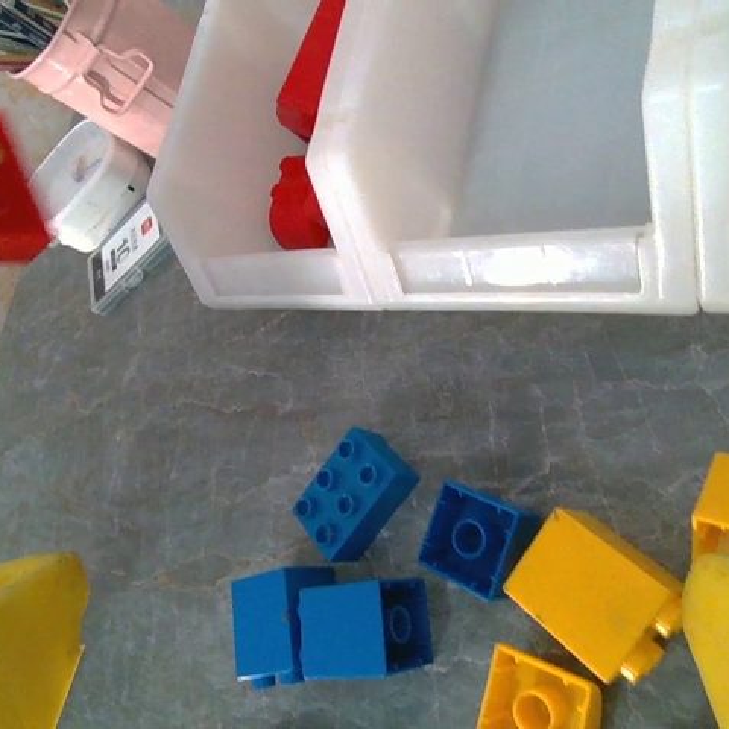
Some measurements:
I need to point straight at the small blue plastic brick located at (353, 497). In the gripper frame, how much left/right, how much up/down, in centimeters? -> 1.3 to the left, then 8.4 down
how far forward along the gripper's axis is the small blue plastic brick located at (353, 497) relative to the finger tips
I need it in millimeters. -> 124
